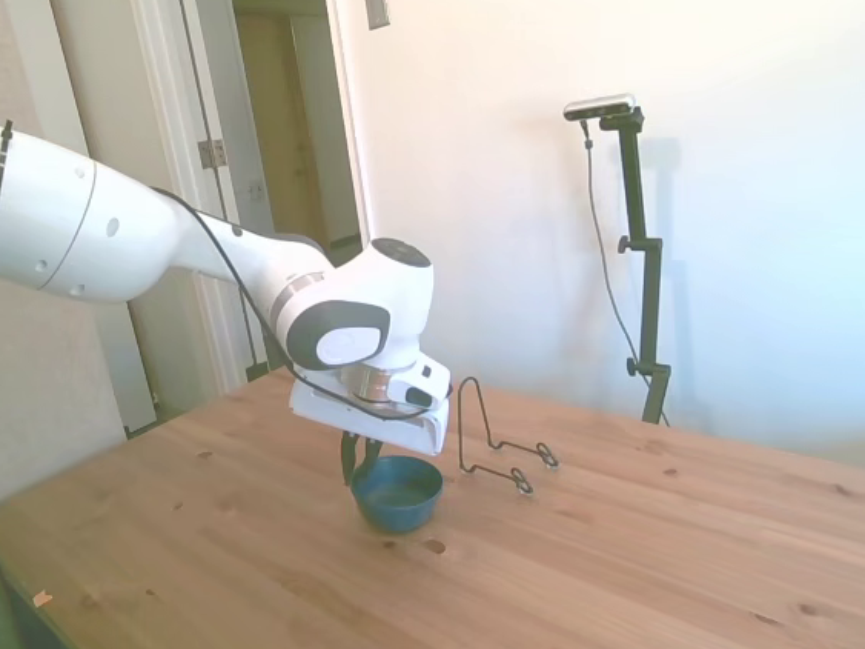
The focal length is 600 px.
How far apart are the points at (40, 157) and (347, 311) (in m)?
0.289
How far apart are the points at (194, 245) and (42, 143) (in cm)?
18.4
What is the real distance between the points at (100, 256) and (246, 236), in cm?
21.1
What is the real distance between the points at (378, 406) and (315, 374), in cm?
8.5
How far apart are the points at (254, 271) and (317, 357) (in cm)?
13.2
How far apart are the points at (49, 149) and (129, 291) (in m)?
0.118
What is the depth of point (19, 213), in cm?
40.8
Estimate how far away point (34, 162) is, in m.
0.418
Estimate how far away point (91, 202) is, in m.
0.441
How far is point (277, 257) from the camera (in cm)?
66.1
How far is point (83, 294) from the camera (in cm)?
46.2
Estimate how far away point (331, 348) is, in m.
0.602
